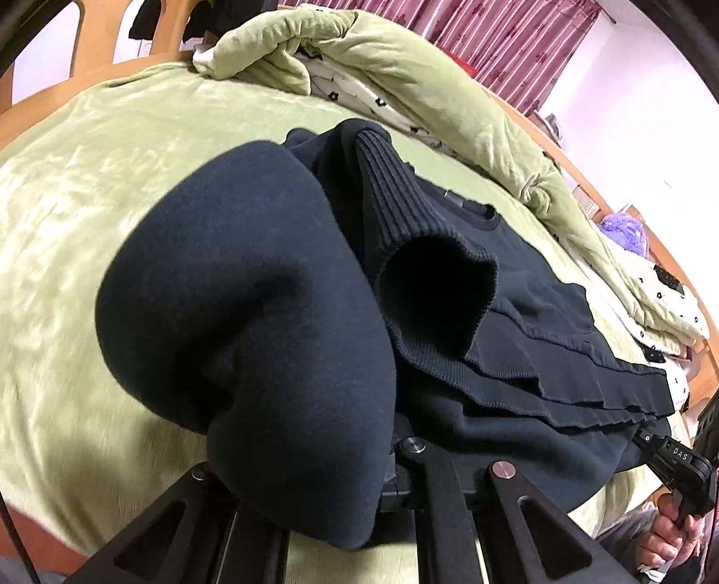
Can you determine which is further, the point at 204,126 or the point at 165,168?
the point at 204,126

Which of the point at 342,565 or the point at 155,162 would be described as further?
the point at 155,162

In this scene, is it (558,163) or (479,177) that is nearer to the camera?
(479,177)

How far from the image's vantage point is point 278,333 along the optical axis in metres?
0.05

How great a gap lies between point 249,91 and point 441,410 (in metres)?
0.62

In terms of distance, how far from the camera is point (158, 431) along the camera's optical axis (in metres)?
0.09

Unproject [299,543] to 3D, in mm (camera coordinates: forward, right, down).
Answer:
(86, -24, 104)

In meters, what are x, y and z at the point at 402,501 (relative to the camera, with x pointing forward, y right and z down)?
(0.067, 0.013, 0.059)

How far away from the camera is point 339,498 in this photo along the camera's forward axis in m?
0.05

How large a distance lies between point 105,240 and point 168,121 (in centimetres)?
24.2

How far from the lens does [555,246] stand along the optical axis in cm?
61.6

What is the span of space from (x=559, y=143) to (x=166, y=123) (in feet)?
8.19

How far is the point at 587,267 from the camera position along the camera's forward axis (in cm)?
66.5

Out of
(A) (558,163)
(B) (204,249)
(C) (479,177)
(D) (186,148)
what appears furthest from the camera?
(A) (558,163)

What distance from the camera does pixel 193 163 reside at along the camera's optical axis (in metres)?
0.22

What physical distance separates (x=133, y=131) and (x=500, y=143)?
2.418 feet

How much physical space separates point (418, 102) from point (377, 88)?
0.10m

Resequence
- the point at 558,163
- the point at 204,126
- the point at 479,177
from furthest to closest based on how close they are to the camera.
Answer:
the point at 558,163 > the point at 479,177 > the point at 204,126

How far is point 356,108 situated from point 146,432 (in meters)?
0.71

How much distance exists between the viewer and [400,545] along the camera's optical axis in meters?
0.10

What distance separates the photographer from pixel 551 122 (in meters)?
1.68

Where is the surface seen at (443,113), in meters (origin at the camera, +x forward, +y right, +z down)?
(0.545, 0.187, -0.398)

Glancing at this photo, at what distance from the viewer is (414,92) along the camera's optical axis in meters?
0.52
